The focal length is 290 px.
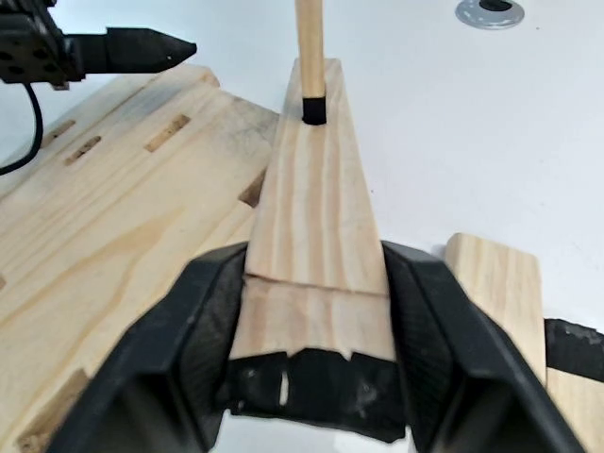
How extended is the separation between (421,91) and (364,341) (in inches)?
8.33

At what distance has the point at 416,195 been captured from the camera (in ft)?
0.568

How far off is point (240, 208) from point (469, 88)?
19.3cm

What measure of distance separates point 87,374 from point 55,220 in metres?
0.101

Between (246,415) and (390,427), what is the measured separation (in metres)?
0.032

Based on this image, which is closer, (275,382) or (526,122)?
(275,382)

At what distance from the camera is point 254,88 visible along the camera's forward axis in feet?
0.789

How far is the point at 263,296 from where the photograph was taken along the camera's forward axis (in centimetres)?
8.1

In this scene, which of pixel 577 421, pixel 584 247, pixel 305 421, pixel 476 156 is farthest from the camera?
pixel 476 156

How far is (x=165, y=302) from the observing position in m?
0.063

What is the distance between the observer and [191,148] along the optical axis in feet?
0.600

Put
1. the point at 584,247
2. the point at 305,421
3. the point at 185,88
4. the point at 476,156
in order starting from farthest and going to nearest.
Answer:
the point at 185,88, the point at 476,156, the point at 584,247, the point at 305,421

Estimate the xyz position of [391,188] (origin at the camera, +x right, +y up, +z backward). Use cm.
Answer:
(5.2, 3.2, -17.8)

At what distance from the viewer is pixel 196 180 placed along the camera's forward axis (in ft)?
0.553

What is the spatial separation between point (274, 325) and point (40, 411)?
0.120 m

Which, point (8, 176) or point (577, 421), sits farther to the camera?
point (8, 176)

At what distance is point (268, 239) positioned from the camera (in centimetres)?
9.4

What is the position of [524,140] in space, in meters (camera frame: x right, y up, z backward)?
(0.140, 0.064, -0.185)

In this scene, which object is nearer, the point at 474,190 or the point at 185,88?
the point at 474,190

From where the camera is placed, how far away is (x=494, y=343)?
5.6cm

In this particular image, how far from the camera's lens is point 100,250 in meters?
0.154

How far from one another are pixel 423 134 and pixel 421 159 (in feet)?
0.075

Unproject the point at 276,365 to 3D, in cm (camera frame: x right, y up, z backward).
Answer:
(-0.8, -3.0, -6.9)
